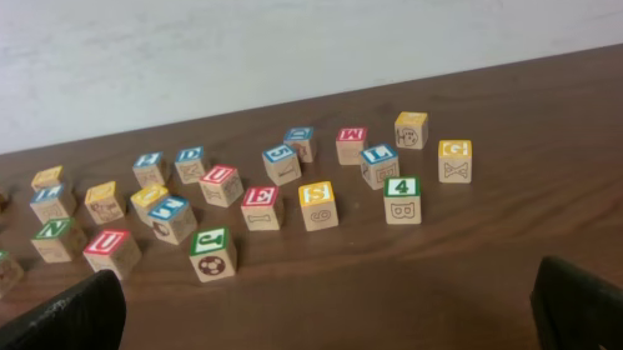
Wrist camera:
### What is the distance between the camera and the red-faced cube at (x=264, y=210)?
a) 0.364 m
b) 0.225 m
a)

### The green-faced cube at (x=402, y=186) to the red-faced cube at (x=264, y=210), how far?
a) 0.124 m
b) 0.533 m
c) 0.060 m
d) 0.257 m
a)

### Grasp planning: width of the red-faced cube at (x=264, y=210)?
a) 0.018 m
b) 0.036 m
c) 0.026 m
d) 0.013 m
b)

